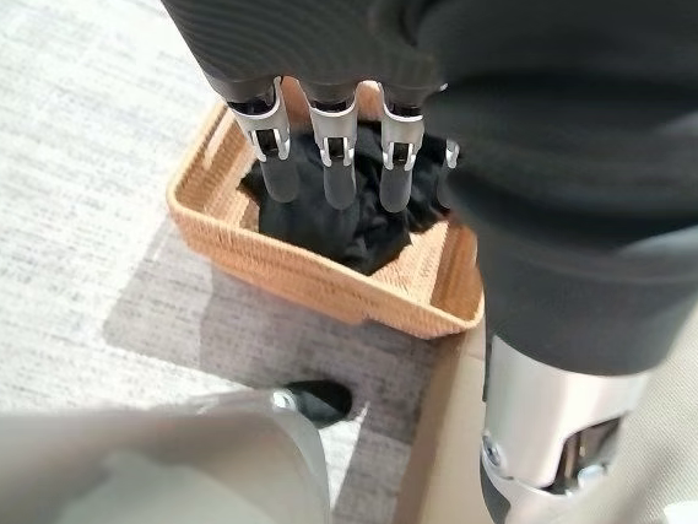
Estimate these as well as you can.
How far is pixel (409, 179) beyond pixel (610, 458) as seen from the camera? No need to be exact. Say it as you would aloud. twelve centimetres
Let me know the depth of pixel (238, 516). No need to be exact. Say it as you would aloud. fifteen centimetres
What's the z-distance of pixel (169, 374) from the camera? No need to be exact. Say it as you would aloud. fifty-three centimetres
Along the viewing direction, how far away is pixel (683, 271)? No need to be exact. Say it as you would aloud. five centimetres
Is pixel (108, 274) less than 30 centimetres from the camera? no
